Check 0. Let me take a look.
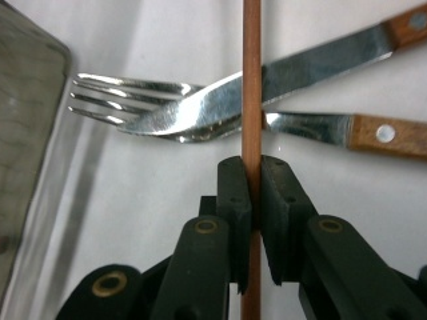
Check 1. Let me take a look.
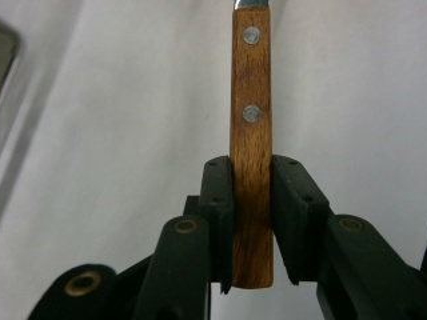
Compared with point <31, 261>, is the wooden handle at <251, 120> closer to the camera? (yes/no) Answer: yes
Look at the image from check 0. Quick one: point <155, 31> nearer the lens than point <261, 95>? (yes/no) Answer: no
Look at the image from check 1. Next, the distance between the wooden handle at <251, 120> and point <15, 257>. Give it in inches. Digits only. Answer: 5.7
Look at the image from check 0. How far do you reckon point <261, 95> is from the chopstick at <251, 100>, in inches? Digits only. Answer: 0.4
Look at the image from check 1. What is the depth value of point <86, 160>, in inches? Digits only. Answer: 6.1
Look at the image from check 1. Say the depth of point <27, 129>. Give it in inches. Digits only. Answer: 6.2
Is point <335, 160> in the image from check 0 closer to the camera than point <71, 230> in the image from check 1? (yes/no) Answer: yes
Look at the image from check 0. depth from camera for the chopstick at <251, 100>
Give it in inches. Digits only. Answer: 3.8
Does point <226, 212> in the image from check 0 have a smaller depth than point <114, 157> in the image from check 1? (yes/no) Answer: yes
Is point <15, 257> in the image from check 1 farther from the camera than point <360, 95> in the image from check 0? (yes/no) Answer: yes
